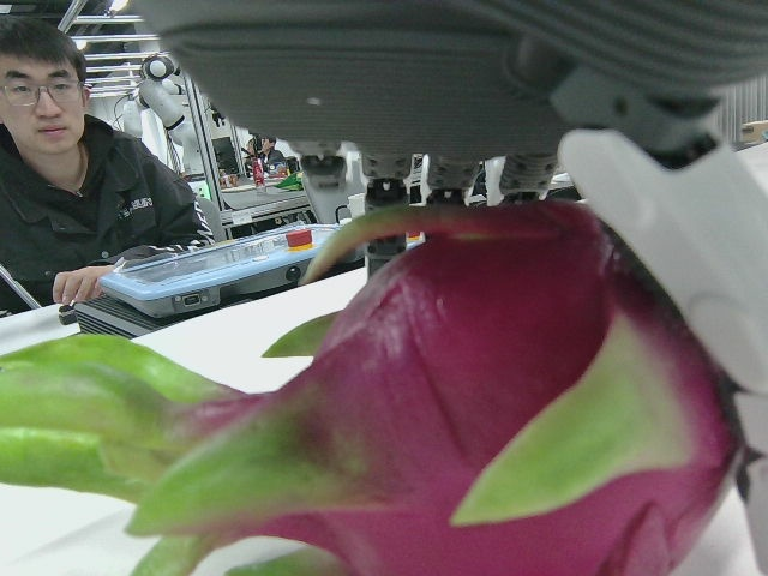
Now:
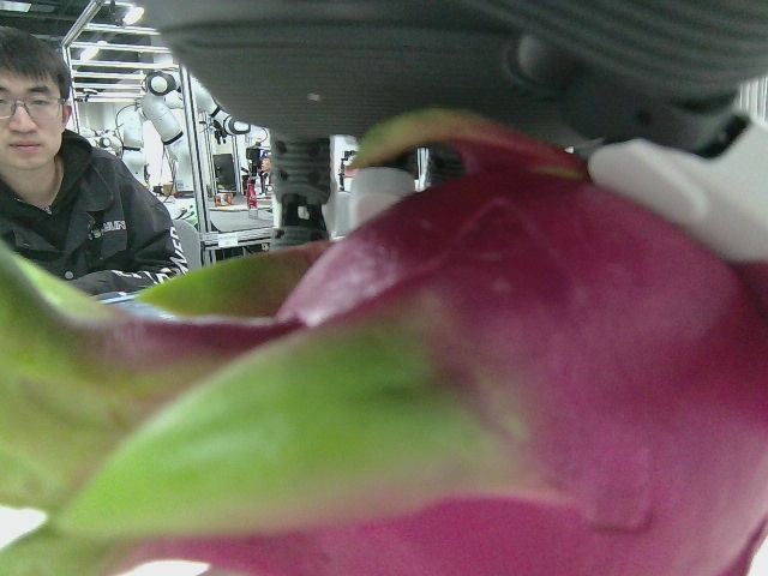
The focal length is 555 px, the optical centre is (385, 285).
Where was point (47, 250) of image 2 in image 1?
[82, 232]
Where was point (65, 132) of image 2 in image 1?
[86, 116]
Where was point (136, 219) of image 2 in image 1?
[161, 195]
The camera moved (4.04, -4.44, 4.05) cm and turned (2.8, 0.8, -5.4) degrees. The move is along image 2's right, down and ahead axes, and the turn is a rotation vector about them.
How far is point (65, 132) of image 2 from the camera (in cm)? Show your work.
Same point in image 1: (86, 116)
Lens distortion: small
With the camera's turn undone = (86, 116) rotated by (-2.8, -0.8, 5.4) degrees = (96, 117)
Shift in x = 96 - 65 = 31 px
Pixels from centre = 96 - 385 = -289 px
Depth = (focal length * move right - pixels from centre * move ahead) / shift = (555 * 4.04 - (-289) * 4.05) / 31 = (2242.2 - (-1170.45)) / 31 = 3412.65 / 31 = 110.1 cm
